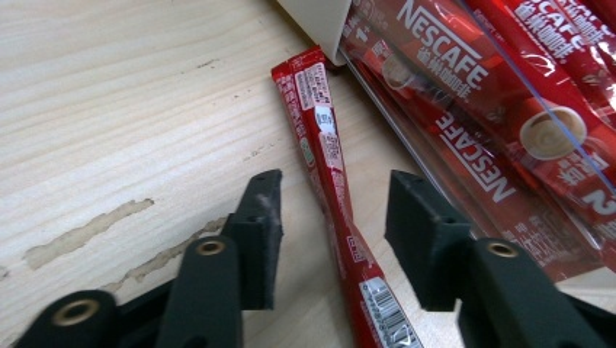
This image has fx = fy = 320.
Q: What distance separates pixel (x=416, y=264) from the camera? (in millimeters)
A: 81 mm.
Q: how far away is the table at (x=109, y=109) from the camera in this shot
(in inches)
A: 5.6 in.
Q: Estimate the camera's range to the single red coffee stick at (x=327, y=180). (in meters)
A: 0.111 m.
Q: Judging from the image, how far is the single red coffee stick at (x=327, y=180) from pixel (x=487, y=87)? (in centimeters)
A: 5.9 cm.
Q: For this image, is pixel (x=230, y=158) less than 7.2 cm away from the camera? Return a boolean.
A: False
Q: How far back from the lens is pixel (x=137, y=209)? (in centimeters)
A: 12.4 cm.
